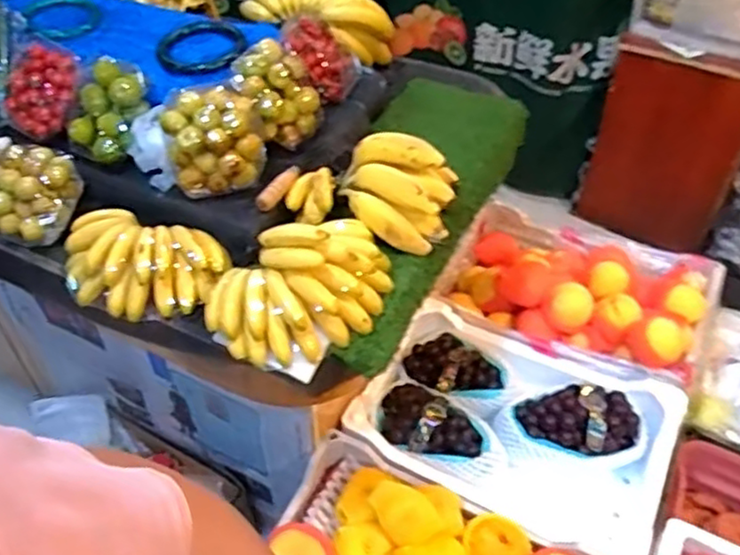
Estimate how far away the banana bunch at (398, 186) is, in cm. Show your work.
Edges: (398, 132), (398, 251)
Actual size ≈ 17.4 cm
Size in the image = 251 - 132 = 119 px
Focal length ≈ 690 px
Depth = focal length · actual size / size in the image = 690 · 17.4 / 119 = 100.9 cm
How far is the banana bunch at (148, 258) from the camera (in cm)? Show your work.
Edges: (71, 226), (231, 268)
Actual size ≈ 23.7 cm
Size in the image = √((231 - 71)² + (268 - 226)²) = 165 px
Depth = focal length · actual size / size in the image = 690 · 23.7 / 165 = 99.1 cm
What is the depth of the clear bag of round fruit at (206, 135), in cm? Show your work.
Edges: (214, 86), (213, 197)
Actual size ≈ 16.2 cm
Size in the image = √((214 - 213)² + (197 - 86)²) = 111 px
Depth = focal length · actual size / size in the image = 690 · 16.2 / 111 = 100.7 cm
